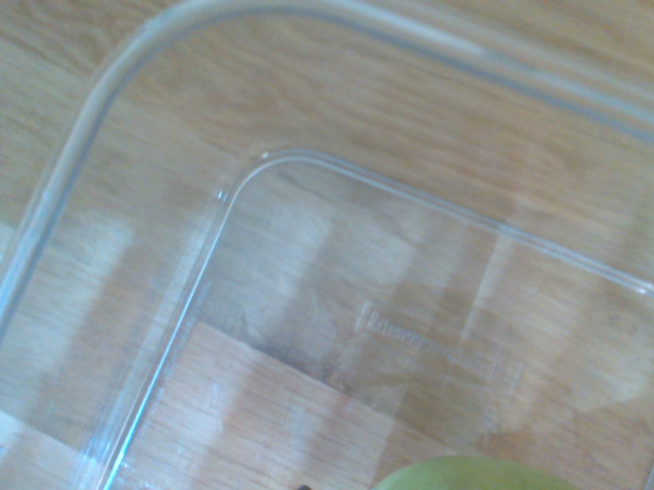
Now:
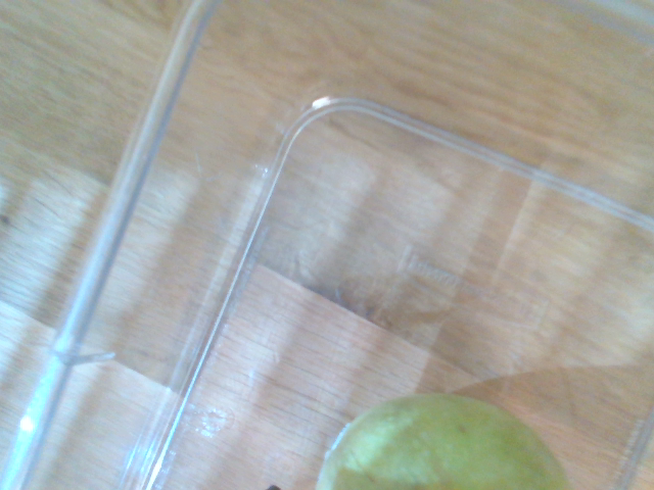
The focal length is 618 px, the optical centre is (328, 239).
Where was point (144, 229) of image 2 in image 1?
[71, 284]
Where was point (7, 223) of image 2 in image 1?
out of view
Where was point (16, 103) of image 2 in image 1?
out of view
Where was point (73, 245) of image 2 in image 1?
out of view
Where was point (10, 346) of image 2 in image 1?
out of view
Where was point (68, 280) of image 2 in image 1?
out of view
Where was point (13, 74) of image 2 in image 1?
out of view
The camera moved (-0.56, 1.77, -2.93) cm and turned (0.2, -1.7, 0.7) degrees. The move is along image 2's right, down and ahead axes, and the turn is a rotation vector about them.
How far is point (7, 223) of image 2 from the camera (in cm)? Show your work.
In image 1: out of view, so can't triangulate
Estimated depth ≈ 21.8 cm
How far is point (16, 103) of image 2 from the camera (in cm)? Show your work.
In image 1: out of view, so can't triangulate
Estimated depth ≈ 21.9 cm
